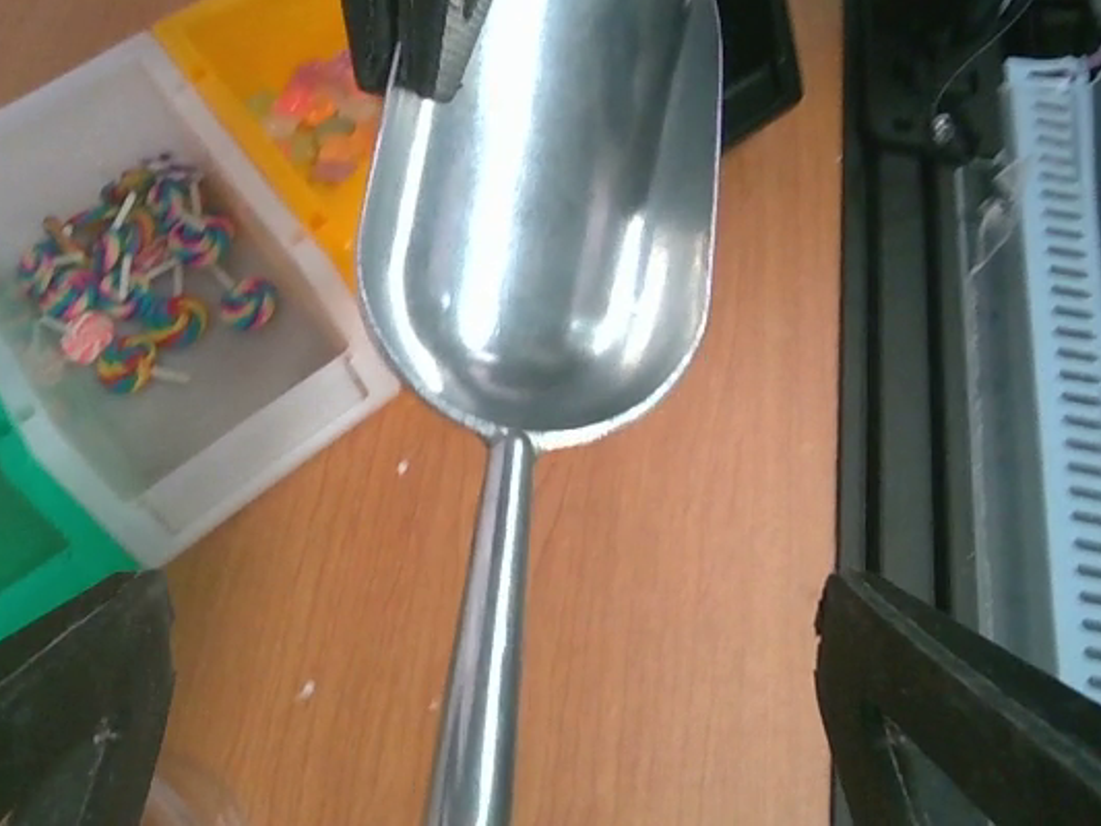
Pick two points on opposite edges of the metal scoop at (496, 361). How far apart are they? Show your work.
Actual size: about 4.7 cm
Edge pixels: (384, 354), (681, 374)
Apparent size = sqrt((681 - 384)^2 + (374 - 354)^2) = 298 px
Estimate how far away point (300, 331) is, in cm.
37.2
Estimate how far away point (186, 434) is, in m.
0.351
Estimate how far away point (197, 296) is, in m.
0.374
